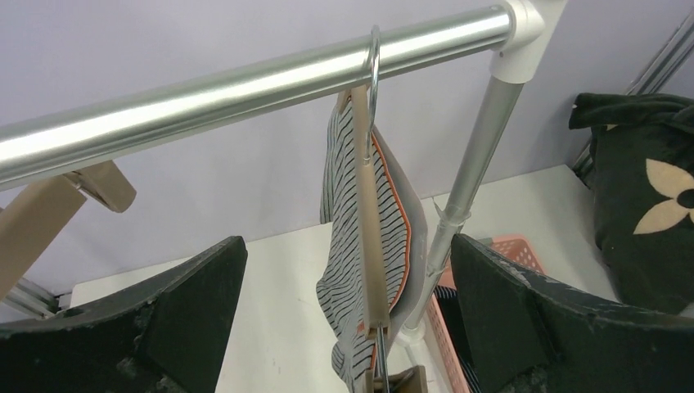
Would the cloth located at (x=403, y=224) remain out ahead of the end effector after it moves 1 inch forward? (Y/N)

Y

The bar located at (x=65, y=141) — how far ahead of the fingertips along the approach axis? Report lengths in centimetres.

About 1.1 centimetres

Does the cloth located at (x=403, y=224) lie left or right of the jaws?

Right

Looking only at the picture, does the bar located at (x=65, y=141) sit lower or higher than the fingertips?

Higher

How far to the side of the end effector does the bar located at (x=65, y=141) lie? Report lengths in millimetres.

96 millimetres left

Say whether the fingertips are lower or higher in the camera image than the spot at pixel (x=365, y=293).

Higher

